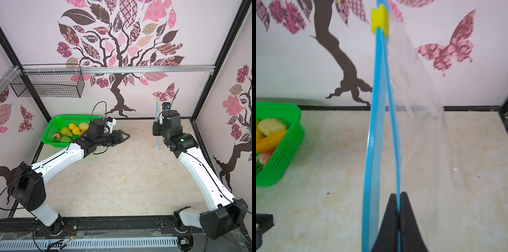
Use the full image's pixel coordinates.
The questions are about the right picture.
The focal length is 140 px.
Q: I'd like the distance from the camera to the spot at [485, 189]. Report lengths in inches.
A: 14.4 in, roughly.
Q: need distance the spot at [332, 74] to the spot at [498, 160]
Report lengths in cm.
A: approx 62.0 cm
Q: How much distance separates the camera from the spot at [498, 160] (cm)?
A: Approximately 39.6 cm.
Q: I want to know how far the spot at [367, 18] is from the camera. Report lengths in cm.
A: 37.8 cm or so.
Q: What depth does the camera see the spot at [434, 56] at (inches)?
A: Approximately 16.9 in.
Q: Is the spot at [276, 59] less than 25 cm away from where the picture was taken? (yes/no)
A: no
